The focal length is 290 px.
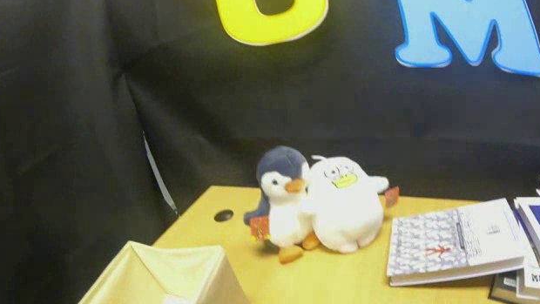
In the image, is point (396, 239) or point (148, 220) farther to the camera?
point (148, 220)

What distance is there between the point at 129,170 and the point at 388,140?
90.6 cm

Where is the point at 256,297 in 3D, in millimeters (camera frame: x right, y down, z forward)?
(-24, 295, 447)

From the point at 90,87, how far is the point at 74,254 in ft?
2.231

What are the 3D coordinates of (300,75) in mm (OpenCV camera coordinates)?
(73, -214, 665)

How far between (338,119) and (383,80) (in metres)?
0.158

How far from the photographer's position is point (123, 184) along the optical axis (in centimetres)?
98.9

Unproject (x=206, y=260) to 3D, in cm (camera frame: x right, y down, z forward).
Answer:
(-9.2, 17.5, 37.5)

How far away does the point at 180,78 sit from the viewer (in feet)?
2.785

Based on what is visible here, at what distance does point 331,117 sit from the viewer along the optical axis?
0.679 m

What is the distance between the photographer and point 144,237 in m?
1.049

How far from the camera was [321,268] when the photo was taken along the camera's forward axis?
490mm

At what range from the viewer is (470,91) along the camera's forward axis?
1.565 feet

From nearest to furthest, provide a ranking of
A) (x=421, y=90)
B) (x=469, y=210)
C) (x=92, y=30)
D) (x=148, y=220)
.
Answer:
(x=469, y=210), (x=421, y=90), (x=92, y=30), (x=148, y=220)

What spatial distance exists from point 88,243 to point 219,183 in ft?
1.809

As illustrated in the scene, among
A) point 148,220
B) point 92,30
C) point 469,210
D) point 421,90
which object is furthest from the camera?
point 148,220

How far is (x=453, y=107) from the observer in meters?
0.514

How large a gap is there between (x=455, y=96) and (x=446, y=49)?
11.6cm

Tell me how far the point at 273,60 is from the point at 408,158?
1.375 feet

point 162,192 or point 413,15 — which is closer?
point 413,15

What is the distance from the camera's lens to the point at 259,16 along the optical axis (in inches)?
24.84

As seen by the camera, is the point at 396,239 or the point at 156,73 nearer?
the point at 396,239

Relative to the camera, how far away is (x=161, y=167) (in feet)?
3.643
